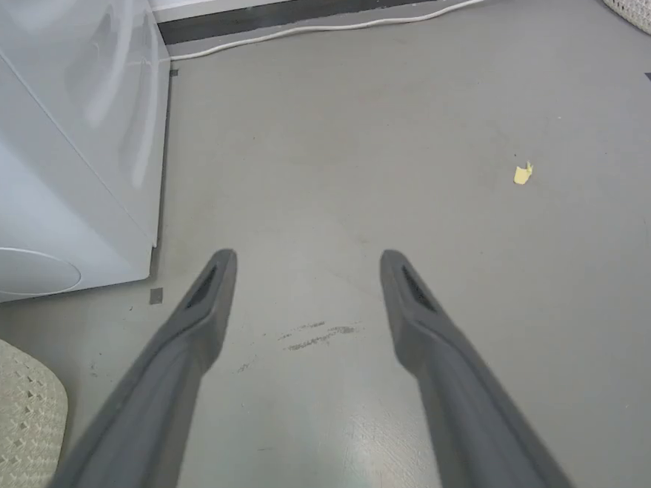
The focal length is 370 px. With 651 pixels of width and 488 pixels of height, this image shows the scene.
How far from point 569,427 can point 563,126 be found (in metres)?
0.43

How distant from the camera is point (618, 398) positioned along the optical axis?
37.4cm

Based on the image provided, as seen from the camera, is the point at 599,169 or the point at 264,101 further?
the point at 264,101

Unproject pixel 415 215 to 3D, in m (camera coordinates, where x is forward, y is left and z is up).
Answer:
(0.486, -0.116, 0.038)

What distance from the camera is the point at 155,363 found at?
0.226 feet

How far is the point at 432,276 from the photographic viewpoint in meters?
0.44

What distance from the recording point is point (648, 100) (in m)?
0.59

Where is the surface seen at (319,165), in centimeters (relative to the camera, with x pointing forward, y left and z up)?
(53.0, 1.0, 11.6)

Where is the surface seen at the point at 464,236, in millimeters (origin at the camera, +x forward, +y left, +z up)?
(470, -174, 10)

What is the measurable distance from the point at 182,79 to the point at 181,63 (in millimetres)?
53

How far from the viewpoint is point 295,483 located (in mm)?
335

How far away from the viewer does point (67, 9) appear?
31.2 centimetres

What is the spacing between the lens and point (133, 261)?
0.38 m

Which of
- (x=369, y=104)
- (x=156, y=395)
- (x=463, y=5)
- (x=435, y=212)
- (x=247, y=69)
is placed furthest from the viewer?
(x=463, y=5)

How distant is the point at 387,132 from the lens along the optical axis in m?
0.56

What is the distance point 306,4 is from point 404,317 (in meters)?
0.75

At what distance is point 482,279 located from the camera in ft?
1.45

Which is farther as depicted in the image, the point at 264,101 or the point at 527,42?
the point at 527,42

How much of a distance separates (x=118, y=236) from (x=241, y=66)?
1.452 ft

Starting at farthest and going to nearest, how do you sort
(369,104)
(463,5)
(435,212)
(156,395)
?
(463,5), (369,104), (435,212), (156,395)

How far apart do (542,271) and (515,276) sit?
0.03 m

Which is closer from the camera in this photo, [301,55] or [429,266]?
[429,266]

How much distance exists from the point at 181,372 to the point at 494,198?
1.660ft
